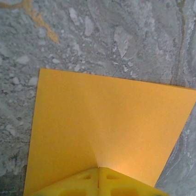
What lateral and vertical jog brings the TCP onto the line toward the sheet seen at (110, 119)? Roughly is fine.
right by 6 millimeters; up by 34 millimeters
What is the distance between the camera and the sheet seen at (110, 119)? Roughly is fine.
80 millimeters
